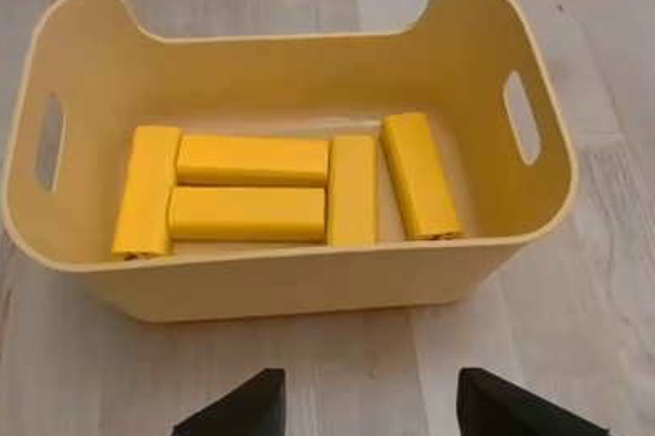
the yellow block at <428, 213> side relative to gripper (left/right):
right
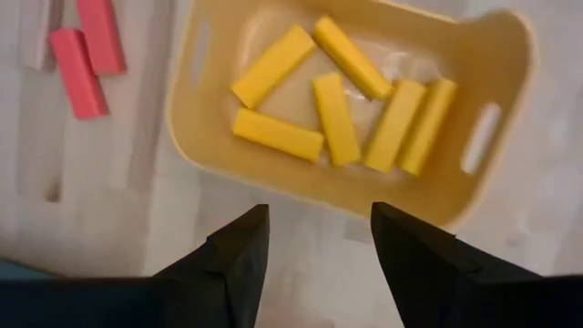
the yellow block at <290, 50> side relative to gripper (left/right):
left
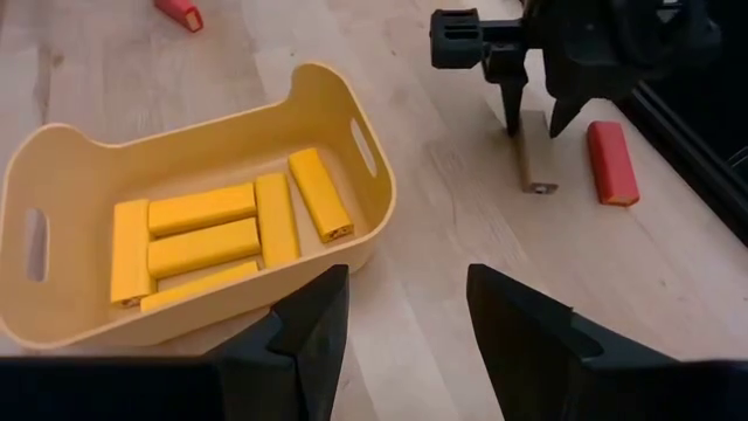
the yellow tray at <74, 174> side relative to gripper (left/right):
left
